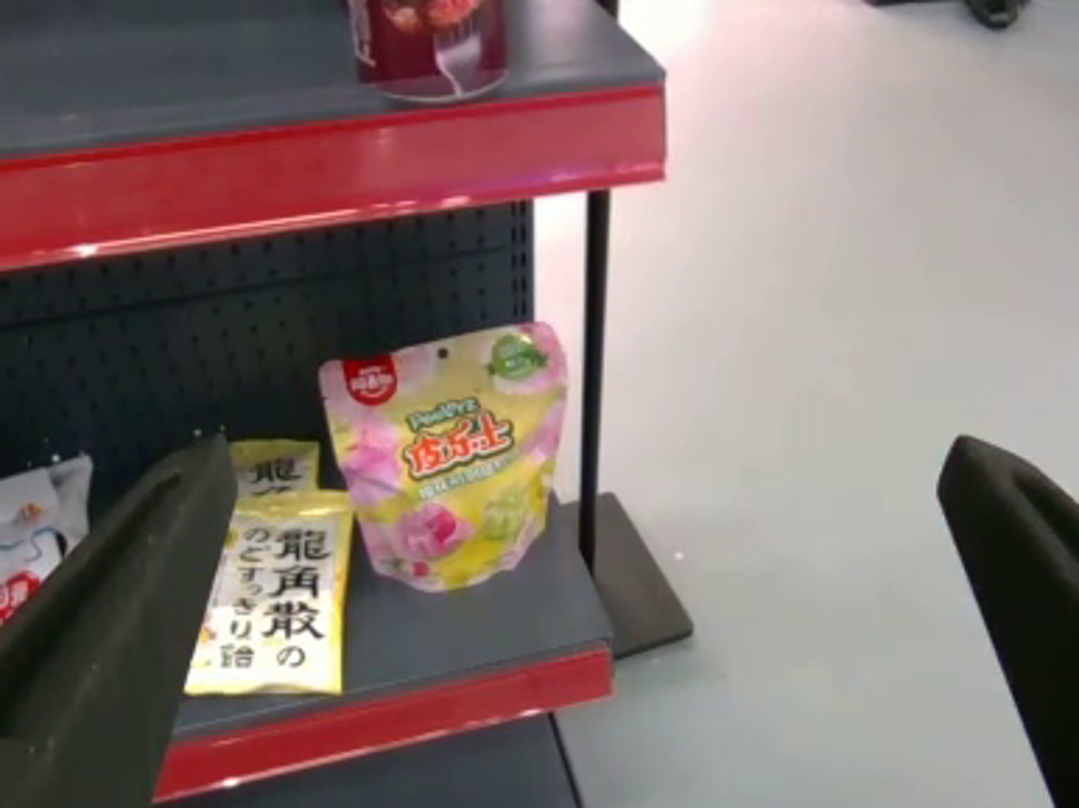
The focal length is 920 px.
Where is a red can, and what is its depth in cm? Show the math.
Position in the image: (431, 40)
Opposite edges: (356, 50), (507, 50)
Apparent span = 507 − 356 = 151 px
Physical span ≈ 6.1 cm
Depth = focal length × physical span / apparent span = 920 × 6.1 / 151 = 37.2 cm
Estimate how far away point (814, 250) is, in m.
2.013
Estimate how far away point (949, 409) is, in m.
1.718
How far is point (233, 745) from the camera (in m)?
0.654
